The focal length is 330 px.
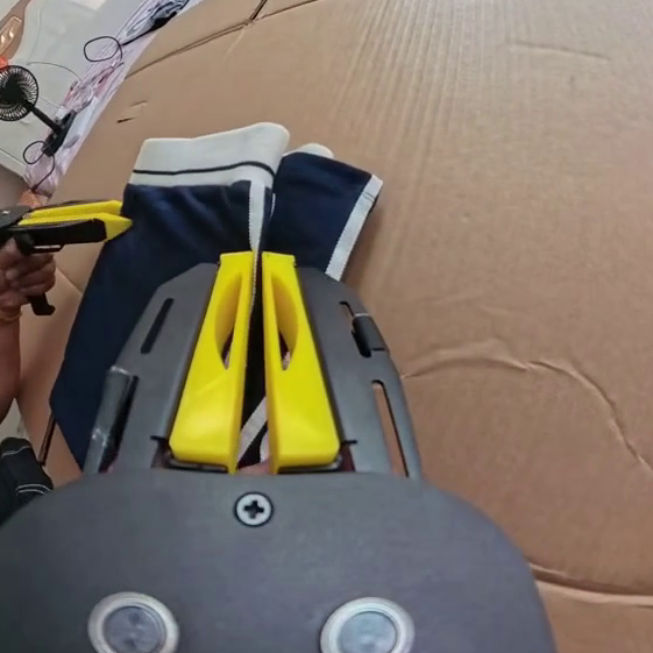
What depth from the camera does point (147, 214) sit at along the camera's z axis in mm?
345

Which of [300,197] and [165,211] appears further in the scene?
[165,211]

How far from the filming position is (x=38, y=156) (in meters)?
0.987

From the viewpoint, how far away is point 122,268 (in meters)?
0.371

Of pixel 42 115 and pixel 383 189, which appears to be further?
pixel 42 115

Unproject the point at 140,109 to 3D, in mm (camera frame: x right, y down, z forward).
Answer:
(-453, -534, 598)

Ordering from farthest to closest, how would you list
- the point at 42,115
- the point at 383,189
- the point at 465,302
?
1. the point at 42,115
2. the point at 383,189
3. the point at 465,302

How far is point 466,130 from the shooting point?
0.851 ft

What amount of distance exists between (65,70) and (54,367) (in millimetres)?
1740

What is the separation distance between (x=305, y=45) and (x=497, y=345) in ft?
1.604

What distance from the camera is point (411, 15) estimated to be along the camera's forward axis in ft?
1.017

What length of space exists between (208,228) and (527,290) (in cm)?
28.1

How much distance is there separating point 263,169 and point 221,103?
12.06 inches

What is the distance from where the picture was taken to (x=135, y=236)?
1.187ft

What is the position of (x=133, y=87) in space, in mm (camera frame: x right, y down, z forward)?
(-569, -716, 688)

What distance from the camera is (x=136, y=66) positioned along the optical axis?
2.460 feet

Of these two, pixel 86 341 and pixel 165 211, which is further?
pixel 86 341

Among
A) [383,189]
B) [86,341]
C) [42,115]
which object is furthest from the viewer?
[42,115]

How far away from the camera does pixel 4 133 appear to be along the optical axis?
89.1 centimetres

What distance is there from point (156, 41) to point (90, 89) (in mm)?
535

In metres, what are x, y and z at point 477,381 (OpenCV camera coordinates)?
(0.107, 0.041, 0.225)

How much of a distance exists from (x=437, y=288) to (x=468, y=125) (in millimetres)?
162

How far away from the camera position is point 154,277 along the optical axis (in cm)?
33.6
